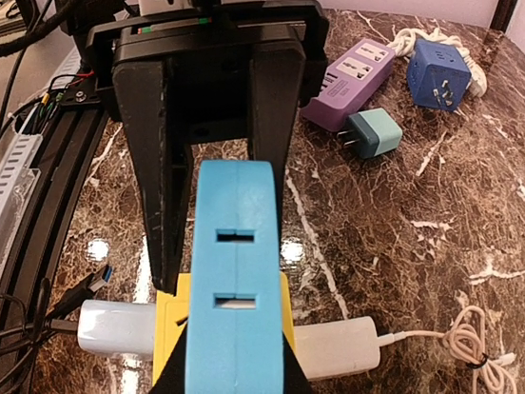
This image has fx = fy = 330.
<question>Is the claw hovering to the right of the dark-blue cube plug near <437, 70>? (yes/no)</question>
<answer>No</answer>
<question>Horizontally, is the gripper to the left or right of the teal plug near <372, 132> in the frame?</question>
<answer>left</answer>
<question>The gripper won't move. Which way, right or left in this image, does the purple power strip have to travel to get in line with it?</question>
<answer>left</answer>
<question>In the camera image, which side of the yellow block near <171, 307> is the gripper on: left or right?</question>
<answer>right</answer>
